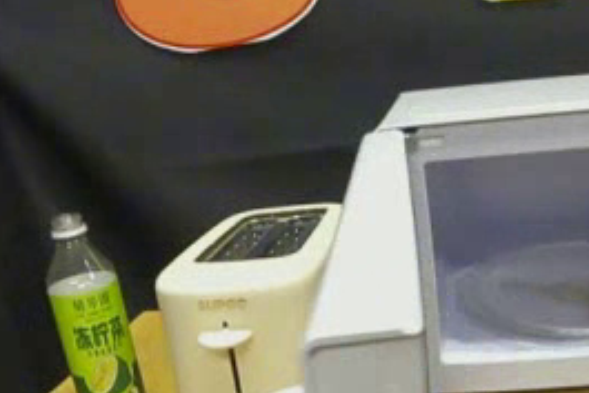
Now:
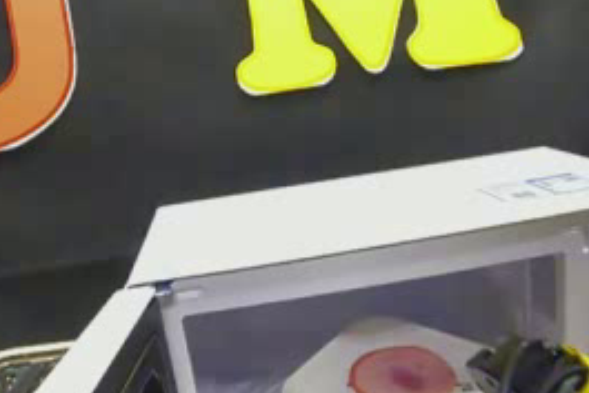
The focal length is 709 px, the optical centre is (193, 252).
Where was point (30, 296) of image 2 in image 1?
[275, 173]
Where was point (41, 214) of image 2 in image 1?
[288, 101]
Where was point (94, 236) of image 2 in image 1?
[337, 123]
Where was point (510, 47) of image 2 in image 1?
out of view
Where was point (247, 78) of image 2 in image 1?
out of view
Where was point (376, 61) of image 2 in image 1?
out of view
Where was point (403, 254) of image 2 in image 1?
out of view
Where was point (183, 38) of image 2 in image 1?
out of view
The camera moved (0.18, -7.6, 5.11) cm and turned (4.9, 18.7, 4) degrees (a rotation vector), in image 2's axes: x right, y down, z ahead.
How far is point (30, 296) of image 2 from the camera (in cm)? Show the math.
Same point in image 1: (275, 173)
Lens distortion: too large to triangulate
Depth by eye ~ 74.9 cm
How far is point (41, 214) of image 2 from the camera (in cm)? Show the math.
Same point in image 1: (288, 101)
Lens distortion: too large to triangulate
Depth by eye ~ 73.8 cm
